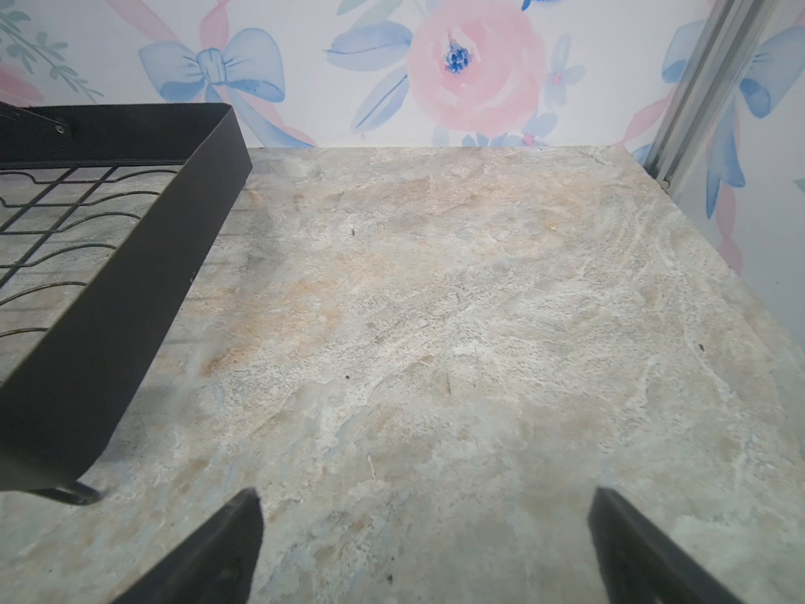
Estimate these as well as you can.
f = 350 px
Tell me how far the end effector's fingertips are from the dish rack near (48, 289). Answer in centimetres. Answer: 31.1 cm
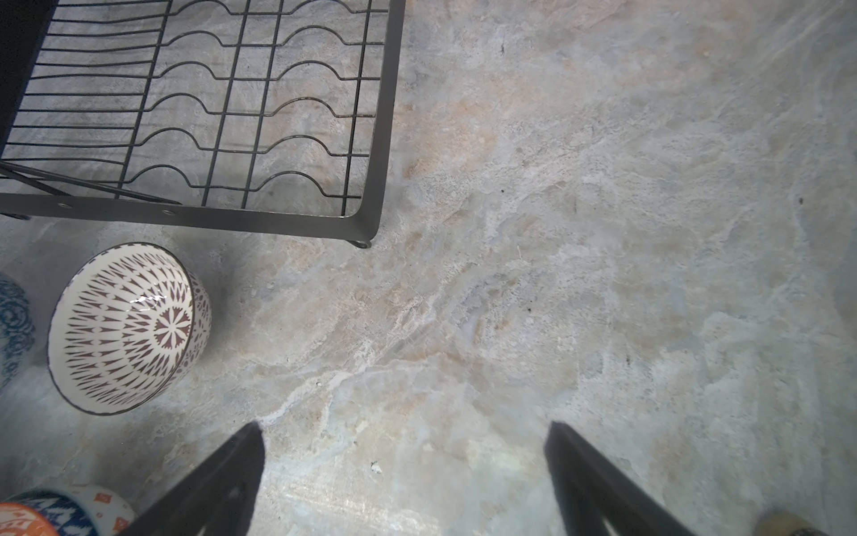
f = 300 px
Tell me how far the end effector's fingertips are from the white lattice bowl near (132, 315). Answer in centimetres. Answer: 28.5 cm
